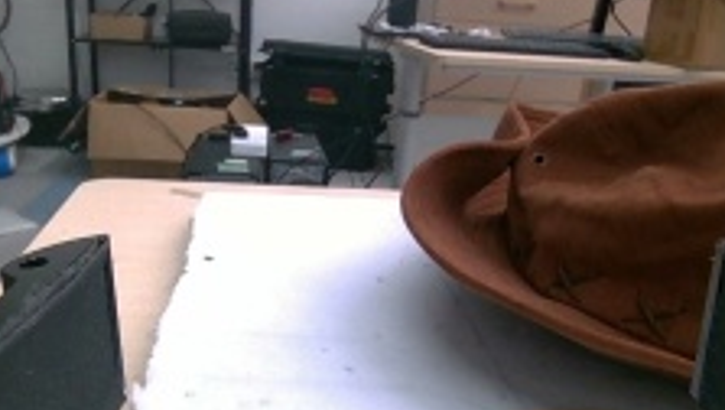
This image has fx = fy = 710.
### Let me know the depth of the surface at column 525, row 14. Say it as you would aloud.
One hundred eight inches

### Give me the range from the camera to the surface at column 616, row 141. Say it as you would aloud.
Fourteen inches

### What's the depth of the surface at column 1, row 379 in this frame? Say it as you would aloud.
Three inches

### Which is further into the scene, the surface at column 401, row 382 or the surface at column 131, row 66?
The surface at column 131, row 66

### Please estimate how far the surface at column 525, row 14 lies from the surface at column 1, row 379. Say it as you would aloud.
One hundred twelve inches

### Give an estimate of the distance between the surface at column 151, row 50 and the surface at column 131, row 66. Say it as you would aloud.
Five inches

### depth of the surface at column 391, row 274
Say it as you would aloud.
Sixteen inches

